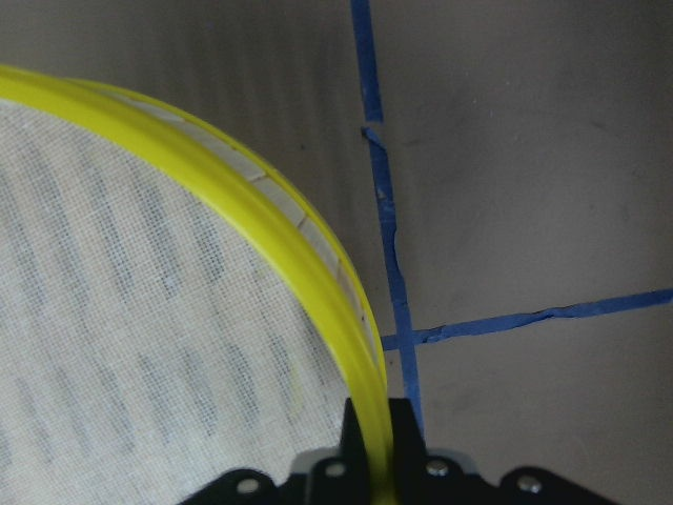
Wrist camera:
1. Figure out whether the surface at (103, 215) or the surface at (381, 230) is nearer the camera. Tell me briefly.
I'd say the surface at (103, 215).
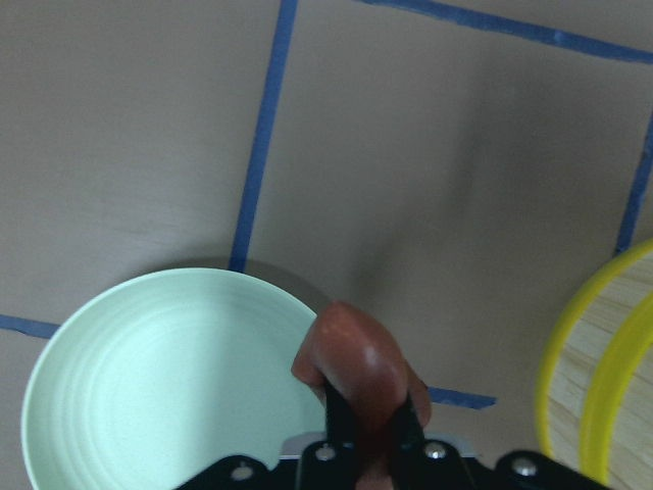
2. Figure out whether the surface at (316, 40) or the surface at (419, 387) is nearer the camera. Tell me briefly.
I'd say the surface at (419, 387).
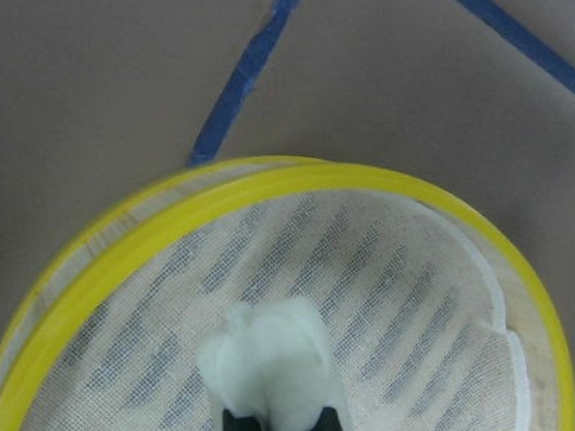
3. Figure out whether the surface at (71, 272) or the surface at (501, 169) is nearer the camera. Tell me briefly.
I'd say the surface at (71, 272).
